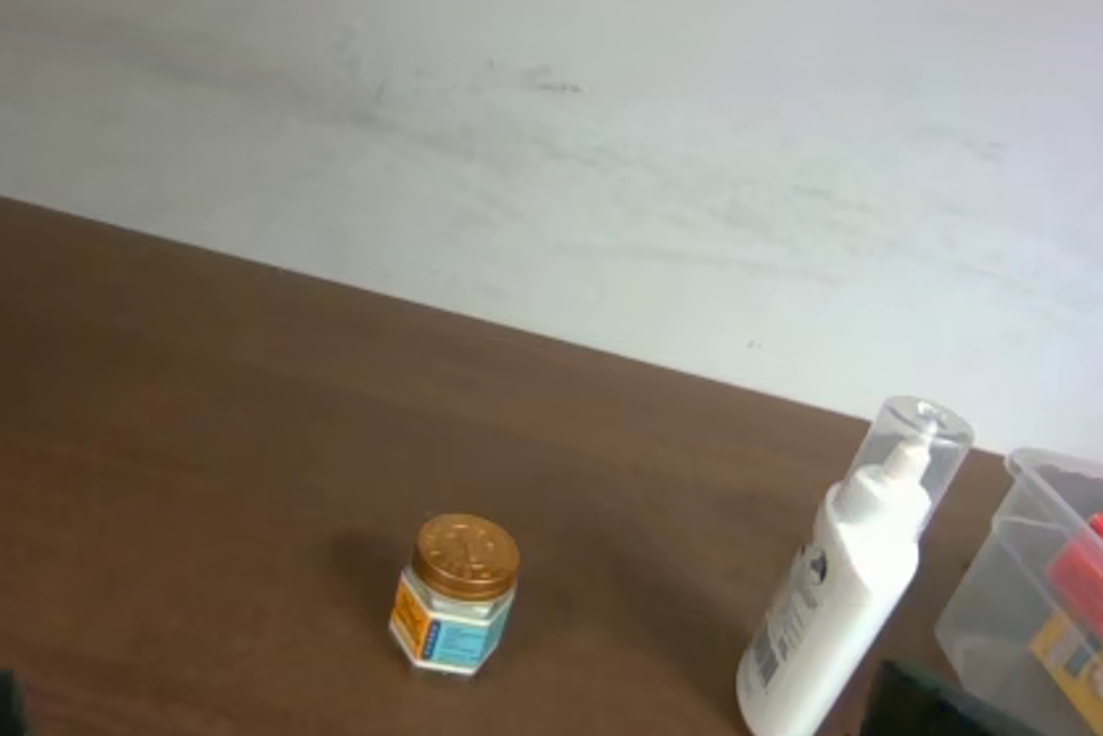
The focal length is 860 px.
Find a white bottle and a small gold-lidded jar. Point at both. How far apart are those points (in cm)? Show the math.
White bottle: at (853, 565), depth: about 28.1 cm
Small gold-lidded jar: at (455, 600), depth: about 30.3 cm
Gap across the image: about 13.2 cm
Depth gap = 30.3 - 28.1 = 2.2 cm
Distance = sqrt(gap across the image^2 + depth gap^2) = sqrt(13.2^2 + 2.2^2) = 13.4 cm
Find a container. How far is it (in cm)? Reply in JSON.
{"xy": [1070, 647], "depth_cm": 33.0}
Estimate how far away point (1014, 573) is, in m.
0.37
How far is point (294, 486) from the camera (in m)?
0.41
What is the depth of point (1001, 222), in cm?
54.7
